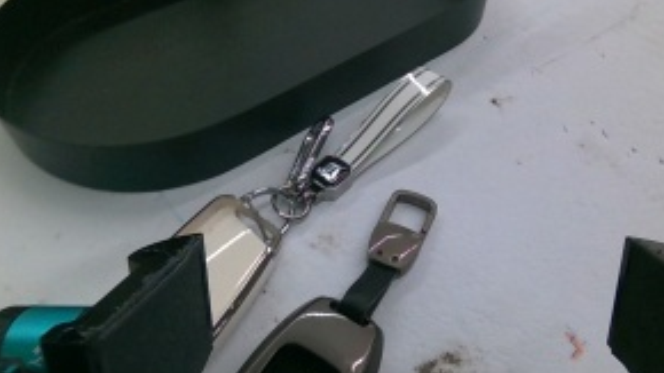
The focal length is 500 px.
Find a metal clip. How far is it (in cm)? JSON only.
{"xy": [392, 241], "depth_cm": 20.3}
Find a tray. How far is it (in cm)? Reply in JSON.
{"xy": [154, 67], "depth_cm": 26.6}
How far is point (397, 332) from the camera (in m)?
0.191
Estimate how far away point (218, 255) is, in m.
0.190
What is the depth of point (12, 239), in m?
0.204
